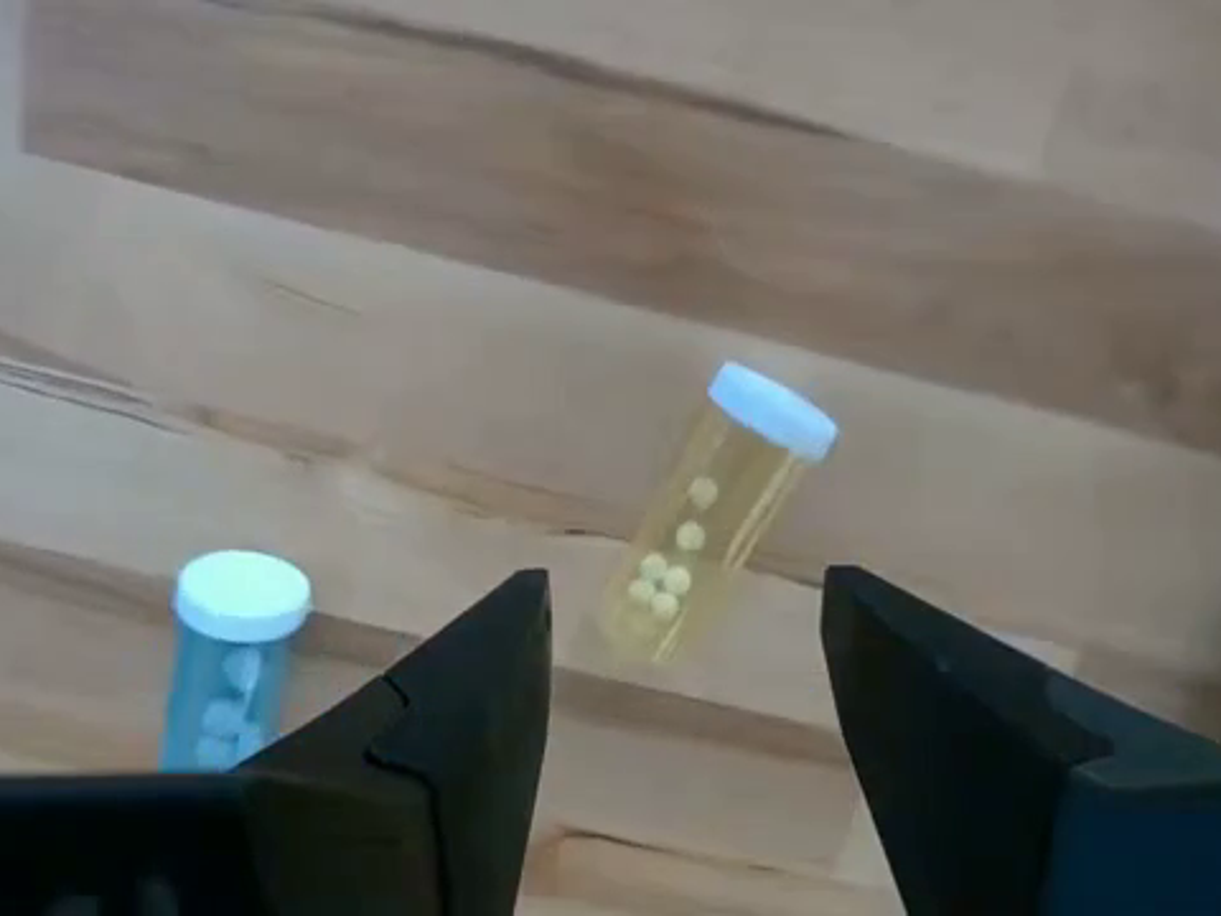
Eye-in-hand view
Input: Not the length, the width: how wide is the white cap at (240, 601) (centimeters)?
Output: About 2.9 cm.
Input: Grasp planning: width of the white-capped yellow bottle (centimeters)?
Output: roughly 2.6 cm
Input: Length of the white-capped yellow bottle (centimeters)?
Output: 7.5 cm or so.
